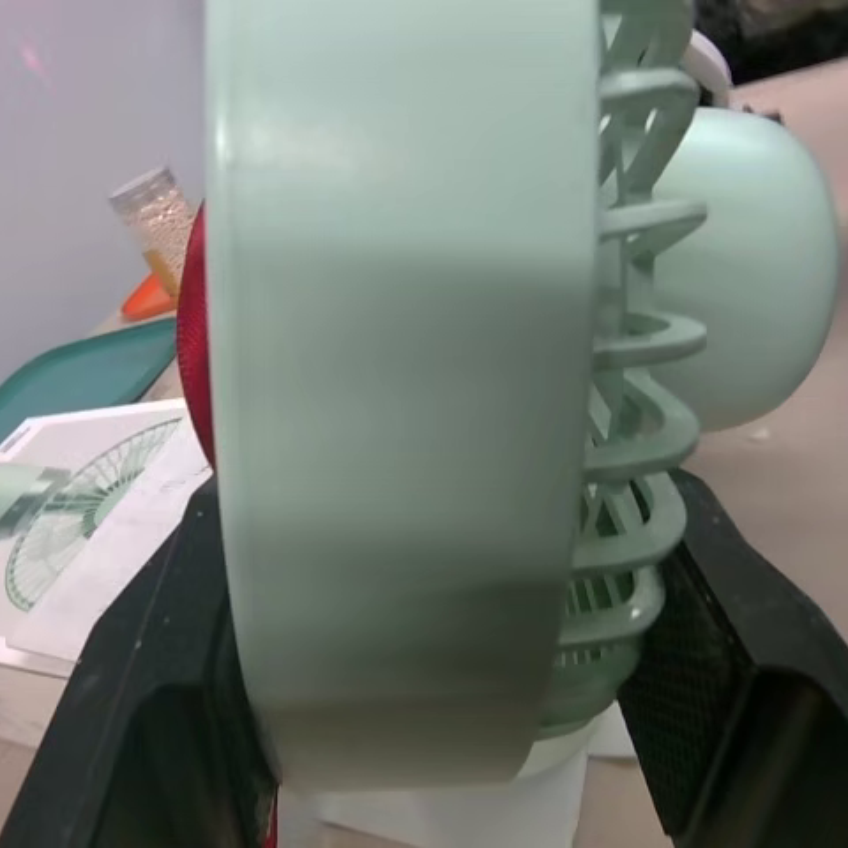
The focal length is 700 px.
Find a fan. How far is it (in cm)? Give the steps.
Location: (75, 511)
Edges: (8, 593), (136, 433)
Size in pixels = √((136 - 8)² + (593 - 433)²) = 205 px
Real size ≈ 9.2 cm
Depth = focal length × real size / size in pixels = 700 × 9.2 / 205 = 31.4 cm
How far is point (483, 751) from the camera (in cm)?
6.8
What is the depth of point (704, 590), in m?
0.063
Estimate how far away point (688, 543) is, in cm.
6.7
